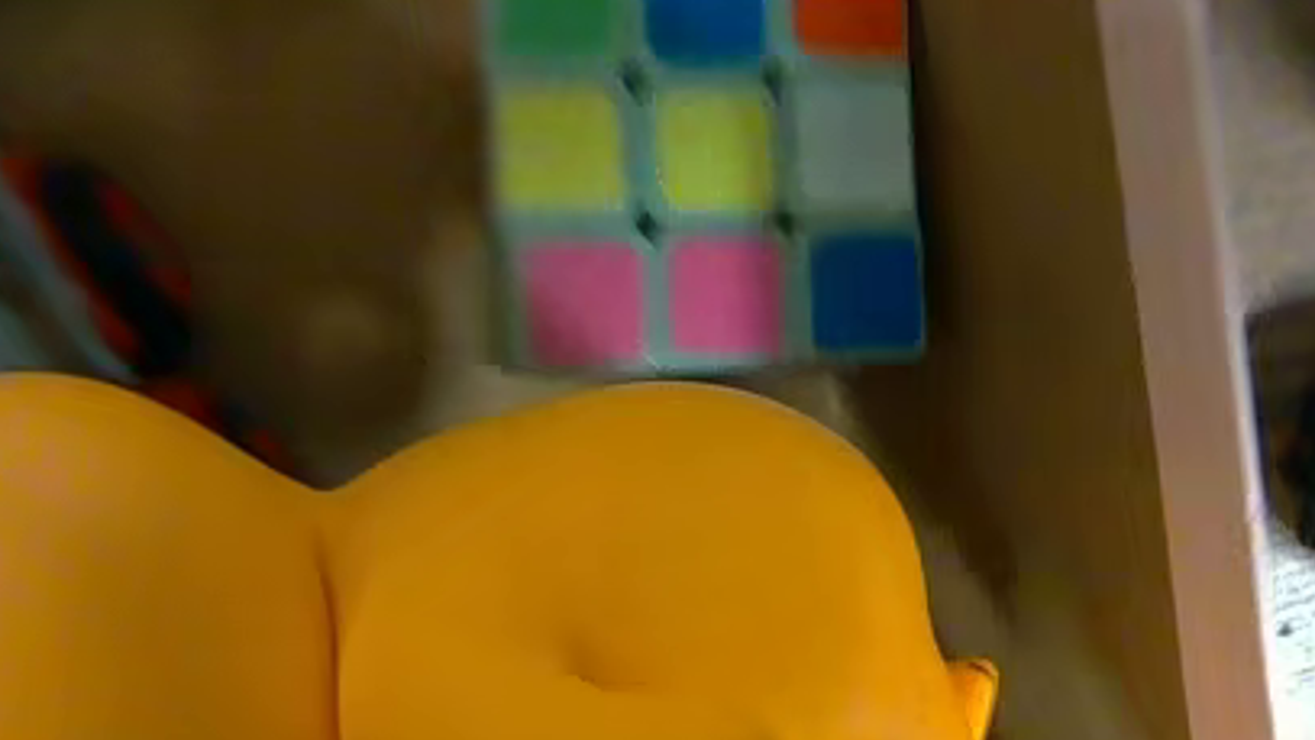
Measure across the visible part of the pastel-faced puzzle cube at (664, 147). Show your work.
Real size ≈ 5.4 cm
Opposite edges: (489, 158), (908, 133)
Size in the image = √((908 − 489)² + (158 − 133)²) = 420 px
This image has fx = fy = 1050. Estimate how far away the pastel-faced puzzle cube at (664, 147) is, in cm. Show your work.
Depth = focal length × real size ÷ size in the image = 1050 × 5.4 ÷ 420 = 13.5 cm
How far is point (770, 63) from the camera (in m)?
0.133
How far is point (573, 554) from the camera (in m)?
0.082
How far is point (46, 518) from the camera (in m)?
0.078
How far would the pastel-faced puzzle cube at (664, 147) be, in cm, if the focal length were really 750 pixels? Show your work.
Depth = focal length × real size ÷ size in the image = 750 × 5.4 ÷ 420 = 9.6 cm
